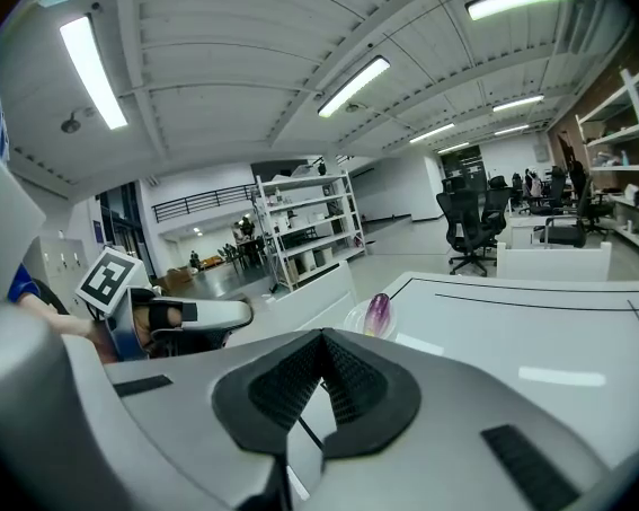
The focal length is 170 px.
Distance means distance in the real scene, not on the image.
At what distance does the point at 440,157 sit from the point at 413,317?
6.522 metres

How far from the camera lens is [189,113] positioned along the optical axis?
4.531 feet

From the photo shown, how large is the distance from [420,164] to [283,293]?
17.331 ft

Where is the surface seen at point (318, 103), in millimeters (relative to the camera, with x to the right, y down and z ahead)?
(-30, -2539, 2257)

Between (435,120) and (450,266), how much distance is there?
391.7 centimetres

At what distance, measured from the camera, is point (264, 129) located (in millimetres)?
2480

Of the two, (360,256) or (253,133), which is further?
(360,256)

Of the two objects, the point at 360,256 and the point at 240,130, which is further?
the point at 360,256

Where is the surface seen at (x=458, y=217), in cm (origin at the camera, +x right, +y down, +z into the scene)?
(150.5, -40.4, 151.7)

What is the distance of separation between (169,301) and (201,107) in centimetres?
255.8

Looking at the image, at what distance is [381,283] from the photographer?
218.3cm

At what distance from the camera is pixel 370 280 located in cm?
240.7

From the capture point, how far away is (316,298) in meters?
0.605

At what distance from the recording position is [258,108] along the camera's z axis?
191.5 centimetres

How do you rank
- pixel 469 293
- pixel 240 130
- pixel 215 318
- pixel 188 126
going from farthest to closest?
pixel 240 130 → pixel 188 126 → pixel 469 293 → pixel 215 318

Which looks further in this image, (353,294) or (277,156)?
(277,156)

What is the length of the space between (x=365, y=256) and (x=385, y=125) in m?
3.239

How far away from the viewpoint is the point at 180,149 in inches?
74.99

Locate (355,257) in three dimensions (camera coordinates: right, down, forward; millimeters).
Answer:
(783, 52, 3650)

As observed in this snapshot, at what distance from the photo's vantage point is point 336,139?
382.2 cm

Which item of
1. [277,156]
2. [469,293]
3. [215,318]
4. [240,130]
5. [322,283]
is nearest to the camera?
[215,318]

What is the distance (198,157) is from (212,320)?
3.465 meters

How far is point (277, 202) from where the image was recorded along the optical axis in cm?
269.0
